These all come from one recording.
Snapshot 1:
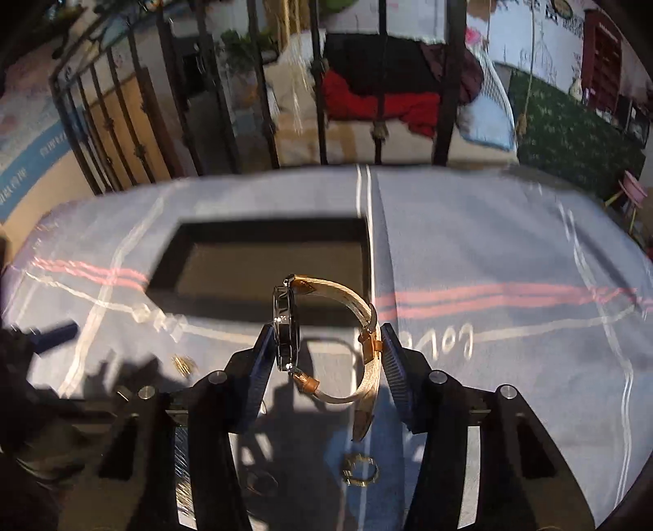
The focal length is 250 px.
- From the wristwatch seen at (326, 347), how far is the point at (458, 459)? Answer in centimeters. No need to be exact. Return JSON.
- {"estimate_cm": 15}
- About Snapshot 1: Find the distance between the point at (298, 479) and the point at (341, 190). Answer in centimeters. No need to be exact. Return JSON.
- {"estimate_cm": 30}
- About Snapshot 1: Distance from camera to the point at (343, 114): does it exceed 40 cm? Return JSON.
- {"estimate": true}
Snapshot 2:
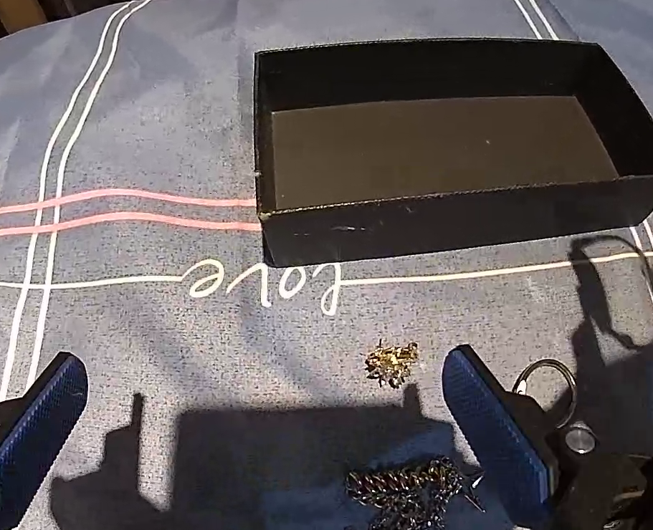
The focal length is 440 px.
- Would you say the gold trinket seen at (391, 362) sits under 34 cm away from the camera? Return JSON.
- {"estimate": true}
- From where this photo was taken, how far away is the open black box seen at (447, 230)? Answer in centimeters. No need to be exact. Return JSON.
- {"estimate_cm": 17}
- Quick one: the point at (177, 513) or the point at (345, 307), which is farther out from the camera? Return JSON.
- {"estimate": "point at (345, 307)"}
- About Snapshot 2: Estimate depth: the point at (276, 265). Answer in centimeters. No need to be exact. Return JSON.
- {"estimate_cm": 19}
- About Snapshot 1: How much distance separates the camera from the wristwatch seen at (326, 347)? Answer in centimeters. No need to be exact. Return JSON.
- {"estimate_cm": 19}
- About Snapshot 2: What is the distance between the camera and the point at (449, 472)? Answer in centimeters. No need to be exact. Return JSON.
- {"estimate_cm": 15}
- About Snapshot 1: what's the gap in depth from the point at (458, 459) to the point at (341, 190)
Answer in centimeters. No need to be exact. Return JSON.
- {"estimate_cm": 26}
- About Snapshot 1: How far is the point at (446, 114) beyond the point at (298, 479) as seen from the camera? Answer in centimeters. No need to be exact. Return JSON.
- {"estimate_cm": 22}
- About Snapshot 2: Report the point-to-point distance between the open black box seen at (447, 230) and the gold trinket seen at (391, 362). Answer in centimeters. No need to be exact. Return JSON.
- {"estimate_cm": 6}
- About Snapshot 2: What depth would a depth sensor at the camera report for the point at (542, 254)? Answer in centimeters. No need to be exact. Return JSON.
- {"estimate_cm": 19}
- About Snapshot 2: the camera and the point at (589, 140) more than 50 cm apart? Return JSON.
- {"estimate": false}
